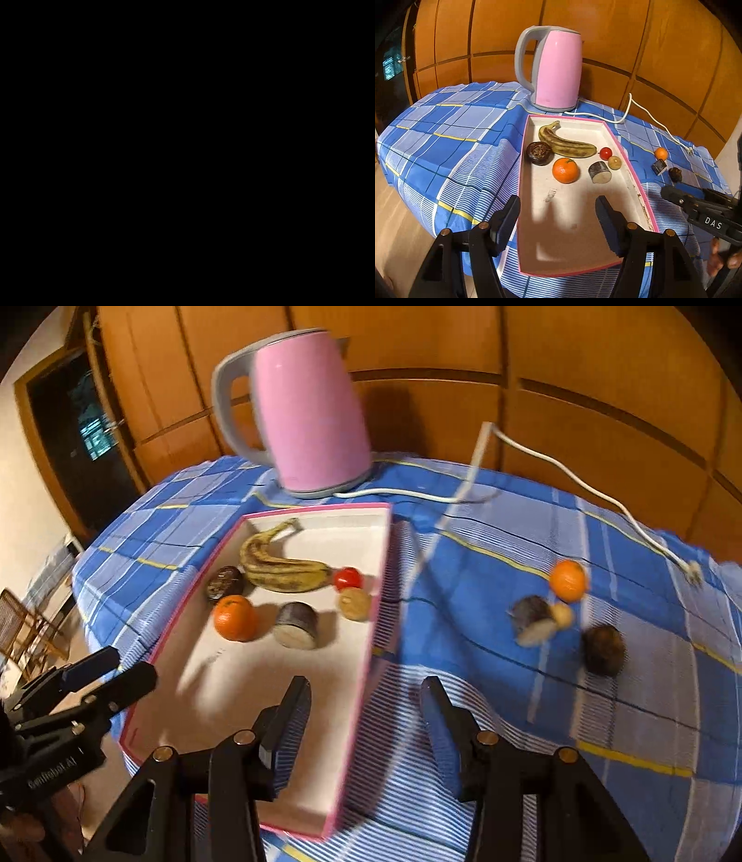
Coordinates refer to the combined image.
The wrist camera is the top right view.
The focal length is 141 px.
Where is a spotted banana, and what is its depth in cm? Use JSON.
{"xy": [565, 144], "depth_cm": 24.5}
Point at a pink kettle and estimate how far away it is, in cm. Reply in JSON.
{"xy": [556, 71], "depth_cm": 29.9}
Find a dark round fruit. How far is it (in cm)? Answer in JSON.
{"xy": [539, 153], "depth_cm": 22.7}
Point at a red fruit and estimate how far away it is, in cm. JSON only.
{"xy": [605, 153], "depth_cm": 25.7}
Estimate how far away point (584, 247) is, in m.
0.152
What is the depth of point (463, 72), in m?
0.523
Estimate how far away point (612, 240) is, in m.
0.071
